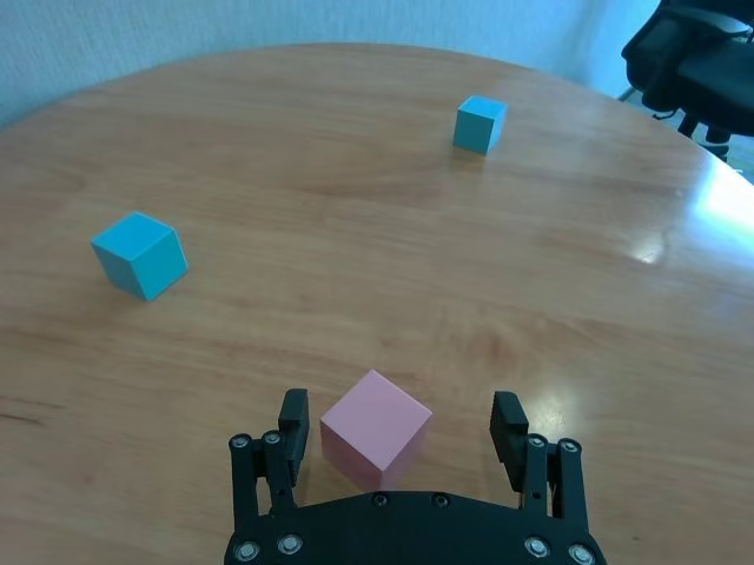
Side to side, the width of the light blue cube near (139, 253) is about 4.6 centimeters.
